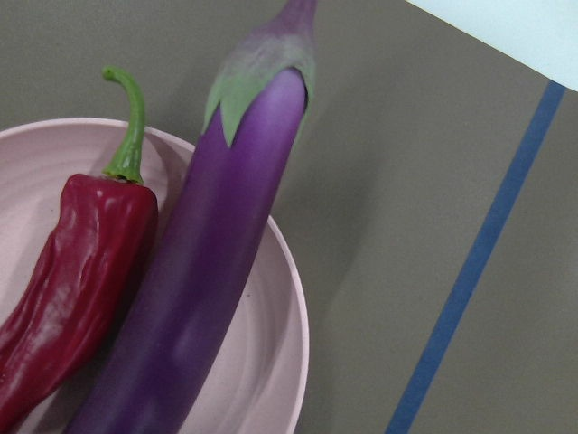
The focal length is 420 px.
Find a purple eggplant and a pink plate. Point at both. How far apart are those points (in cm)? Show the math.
Purple eggplant: at (167, 344), depth ~ 15.7 cm
Pink plate: at (251, 393), depth ~ 19.6 cm
Offset across the image ~ 4.5 cm
Depth offset = 19.6 - 15.7 = 3.9 cm
Distance = sqrt(offset across the image**2 + depth offset**2) = sqrt(4.5**2 + 3.9**2) = 6.0 cm
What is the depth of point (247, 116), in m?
0.149
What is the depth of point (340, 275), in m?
0.214
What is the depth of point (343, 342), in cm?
21.0
